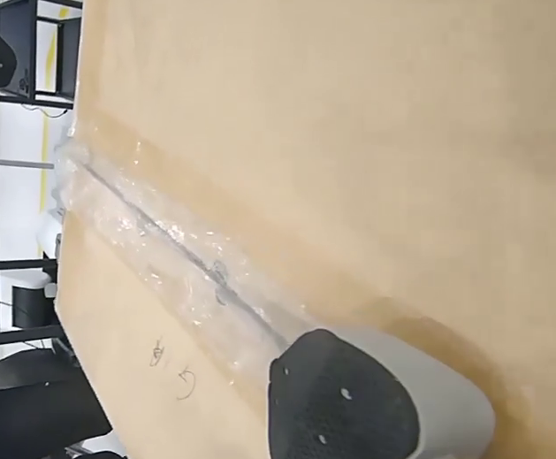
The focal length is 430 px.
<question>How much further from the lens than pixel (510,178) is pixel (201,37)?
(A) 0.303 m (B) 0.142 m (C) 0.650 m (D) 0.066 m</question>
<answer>D</answer>
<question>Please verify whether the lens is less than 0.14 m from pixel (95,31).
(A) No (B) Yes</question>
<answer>A</answer>
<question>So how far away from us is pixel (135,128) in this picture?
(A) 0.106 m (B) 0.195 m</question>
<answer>B</answer>
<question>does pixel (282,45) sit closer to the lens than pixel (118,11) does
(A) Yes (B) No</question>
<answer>A</answer>
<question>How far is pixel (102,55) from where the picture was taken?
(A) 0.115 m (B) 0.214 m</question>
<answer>B</answer>
